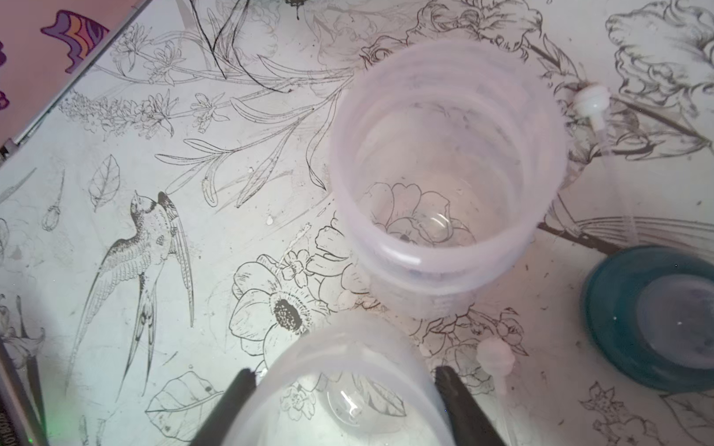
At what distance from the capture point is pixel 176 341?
21.3cm

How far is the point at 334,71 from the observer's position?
0.799ft

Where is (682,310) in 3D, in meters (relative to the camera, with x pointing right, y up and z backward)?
(0.149, -0.038, -0.144)

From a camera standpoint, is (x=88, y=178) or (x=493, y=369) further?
(x=88, y=178)

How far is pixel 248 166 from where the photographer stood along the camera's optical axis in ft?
0.775

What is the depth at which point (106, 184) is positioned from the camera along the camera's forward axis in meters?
0.258

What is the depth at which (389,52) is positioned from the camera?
0.239 meters

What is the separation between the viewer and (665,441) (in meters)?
0.158

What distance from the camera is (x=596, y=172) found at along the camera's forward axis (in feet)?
0.631

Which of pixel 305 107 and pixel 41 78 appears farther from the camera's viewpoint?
pixel 41 78

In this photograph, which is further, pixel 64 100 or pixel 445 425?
pixel 64 100

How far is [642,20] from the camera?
0.691ft

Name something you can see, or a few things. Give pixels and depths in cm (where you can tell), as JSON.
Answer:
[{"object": "teal nipple collar", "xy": [671, 319], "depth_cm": 14.5}, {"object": "clear bottle", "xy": [341, 419]}]

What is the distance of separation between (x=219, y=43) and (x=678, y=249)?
36.0 centimetres

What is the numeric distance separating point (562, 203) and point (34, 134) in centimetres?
47.6

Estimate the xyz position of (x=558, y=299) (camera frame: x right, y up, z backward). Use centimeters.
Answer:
(11.8, -4.1, -18.0)

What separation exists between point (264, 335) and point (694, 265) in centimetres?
23.9

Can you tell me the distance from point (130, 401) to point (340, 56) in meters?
0.293
